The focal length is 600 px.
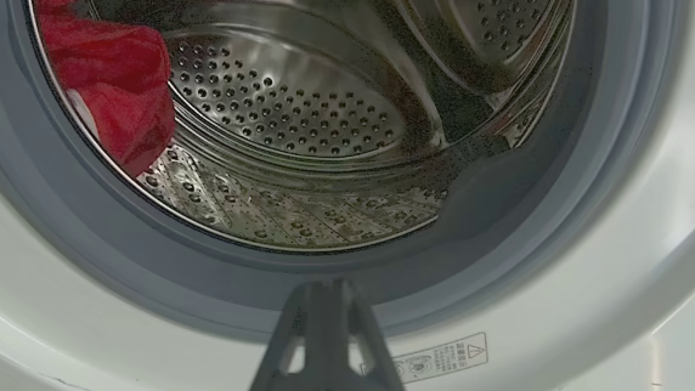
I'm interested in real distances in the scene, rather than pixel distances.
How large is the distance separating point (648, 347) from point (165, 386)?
0.30 metres

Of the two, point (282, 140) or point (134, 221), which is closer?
point (134, 221)

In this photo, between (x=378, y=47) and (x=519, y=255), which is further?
(x=378, y=47)

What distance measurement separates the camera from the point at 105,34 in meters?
0.48

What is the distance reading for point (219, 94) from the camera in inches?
29.20

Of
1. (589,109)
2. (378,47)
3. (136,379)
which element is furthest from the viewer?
(378,47)

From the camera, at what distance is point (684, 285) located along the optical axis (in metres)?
0.32

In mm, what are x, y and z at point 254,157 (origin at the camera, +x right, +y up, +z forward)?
(-118, 47, 761)

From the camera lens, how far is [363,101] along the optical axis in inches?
28.90

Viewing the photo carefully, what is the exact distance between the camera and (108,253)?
34.3cm

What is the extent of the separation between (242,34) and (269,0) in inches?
1.97

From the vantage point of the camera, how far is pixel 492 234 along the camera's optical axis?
33.9cm

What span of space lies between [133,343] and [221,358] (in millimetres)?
58

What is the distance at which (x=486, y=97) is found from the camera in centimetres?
70.6

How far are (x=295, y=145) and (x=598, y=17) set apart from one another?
0.53 meters

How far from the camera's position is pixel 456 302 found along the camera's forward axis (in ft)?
1.13

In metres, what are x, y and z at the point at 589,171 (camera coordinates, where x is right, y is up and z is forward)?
(0.121, 0.011, 0.302)

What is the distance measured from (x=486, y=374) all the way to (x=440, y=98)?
41.7cm

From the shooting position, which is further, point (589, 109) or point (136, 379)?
point (136, 379)

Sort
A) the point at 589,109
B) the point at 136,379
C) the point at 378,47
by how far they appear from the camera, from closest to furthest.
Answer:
the point at 589,109 < the point at 136,379 < the point at 378,47

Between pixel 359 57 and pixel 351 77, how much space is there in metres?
0.02

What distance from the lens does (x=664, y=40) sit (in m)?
0.27

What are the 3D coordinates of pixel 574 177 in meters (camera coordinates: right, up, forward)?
(0.114, 0.008, 0.305)
